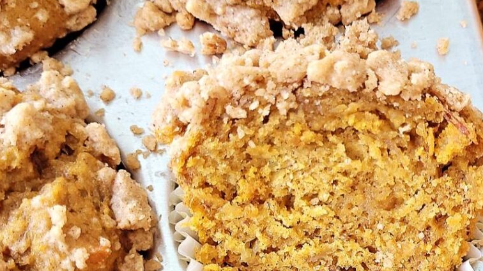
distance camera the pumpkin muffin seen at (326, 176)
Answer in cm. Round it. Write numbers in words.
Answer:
Twenty-one centimetres.
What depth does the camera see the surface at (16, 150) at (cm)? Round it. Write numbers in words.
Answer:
Twenty centimetres.
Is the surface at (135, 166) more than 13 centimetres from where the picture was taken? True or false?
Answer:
True.
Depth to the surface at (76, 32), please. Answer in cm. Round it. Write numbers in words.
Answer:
Twenty-three centimetres.
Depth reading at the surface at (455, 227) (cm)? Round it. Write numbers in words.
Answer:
Twenty-one centimetres.
